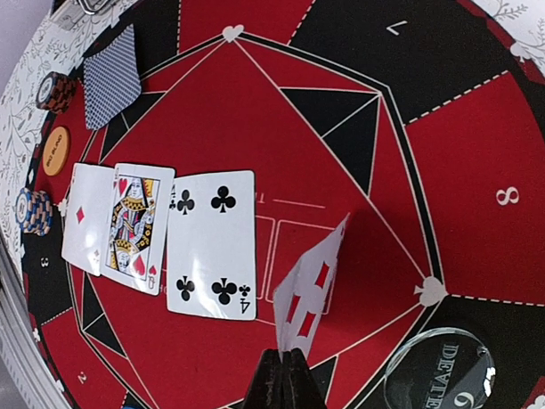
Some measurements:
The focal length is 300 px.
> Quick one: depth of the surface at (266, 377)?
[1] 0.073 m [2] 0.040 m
1
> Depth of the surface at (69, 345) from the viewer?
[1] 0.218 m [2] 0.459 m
1
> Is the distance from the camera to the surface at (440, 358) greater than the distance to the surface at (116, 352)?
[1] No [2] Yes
1
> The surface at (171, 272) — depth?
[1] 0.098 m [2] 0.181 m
2
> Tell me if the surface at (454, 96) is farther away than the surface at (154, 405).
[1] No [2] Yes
1
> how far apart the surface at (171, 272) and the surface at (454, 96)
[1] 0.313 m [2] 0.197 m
2
